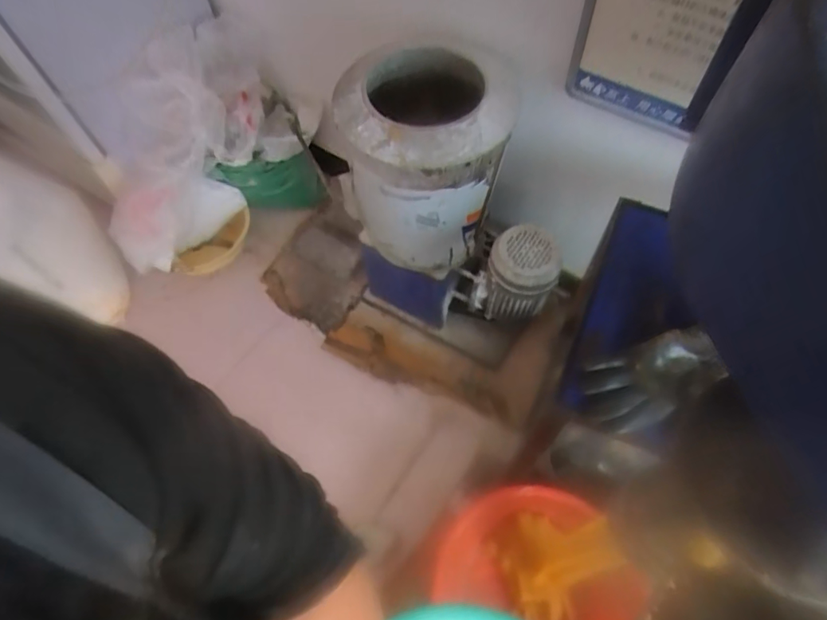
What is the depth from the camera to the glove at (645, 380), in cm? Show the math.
Opposite edges: (579, 410), (718, 353)
Real size across the view ~ 20.8 cm
Apparent size = sqrt((718 - 579)**2 + (410 - 353)**2) = 150 px
Focal length ~ 500 px
Distance from the camera = focal length * real size / apparent size = 500 * 20.8 / 150 = 69.3 cm
